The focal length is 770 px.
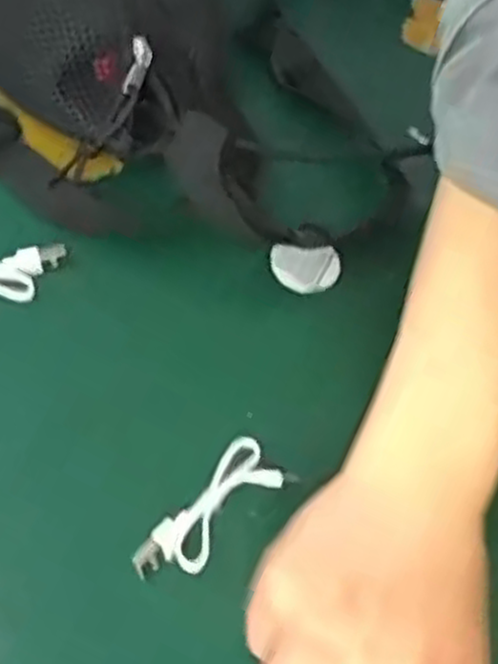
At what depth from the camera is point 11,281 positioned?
1.156ft

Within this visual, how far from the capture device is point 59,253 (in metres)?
0.354

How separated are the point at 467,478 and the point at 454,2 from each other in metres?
0.195

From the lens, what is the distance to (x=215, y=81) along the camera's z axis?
40.7cm

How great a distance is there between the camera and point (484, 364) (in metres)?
0.296

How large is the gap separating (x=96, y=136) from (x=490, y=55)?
183mm

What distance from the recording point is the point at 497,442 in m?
0.292

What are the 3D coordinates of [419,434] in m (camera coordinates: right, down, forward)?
(0.066, 0.040, 0.300)

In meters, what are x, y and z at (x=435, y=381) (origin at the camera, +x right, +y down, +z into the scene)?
(0.072, 0.019, 0.301)

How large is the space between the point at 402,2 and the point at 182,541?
0.360 metres

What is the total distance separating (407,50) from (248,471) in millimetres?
282

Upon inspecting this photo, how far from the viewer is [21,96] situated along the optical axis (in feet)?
1.296

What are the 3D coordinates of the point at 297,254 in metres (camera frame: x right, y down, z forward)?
(0.024, -0.038, 0.382)

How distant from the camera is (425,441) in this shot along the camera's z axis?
0.299 m

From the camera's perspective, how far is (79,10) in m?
0.384

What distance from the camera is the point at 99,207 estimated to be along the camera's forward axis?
0.363m
